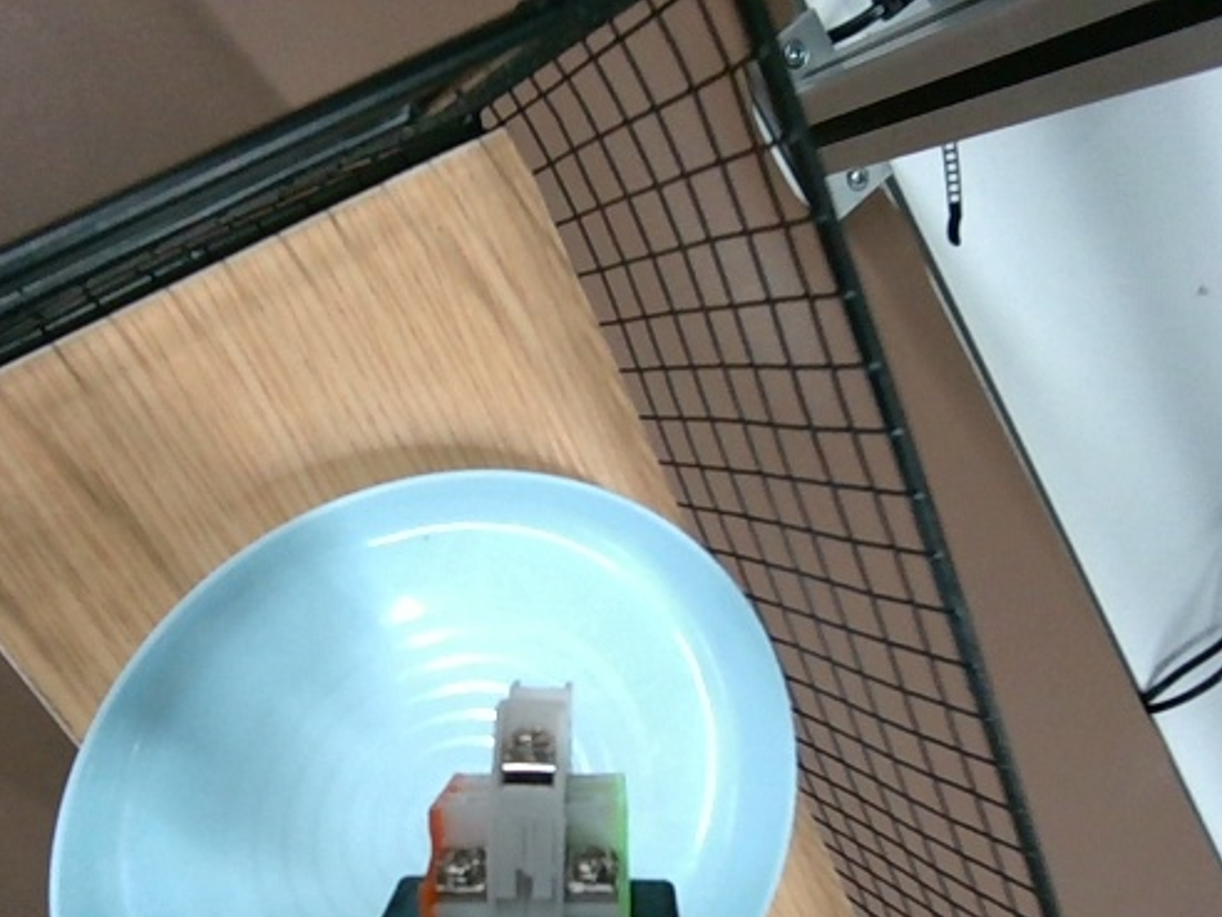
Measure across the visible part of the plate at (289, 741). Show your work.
Physical size ≈ 17.1 cm
Edge pixels: (68, 786), (785, 699)
Apparent size = √((785 - 68)² + (786 - 699)²) = 722 px
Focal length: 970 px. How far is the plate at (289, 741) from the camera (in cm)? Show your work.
Distance = focal length × physical size / apparent size = 970 × 17.1 / 722 = 23.0 cm
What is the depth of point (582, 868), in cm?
14.3
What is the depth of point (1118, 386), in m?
0.558
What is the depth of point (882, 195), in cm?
45.4
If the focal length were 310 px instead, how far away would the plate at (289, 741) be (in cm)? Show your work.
Distance = focal length × physical size / apparent size = 310 × 17.1 / 722 = 7.3 cm
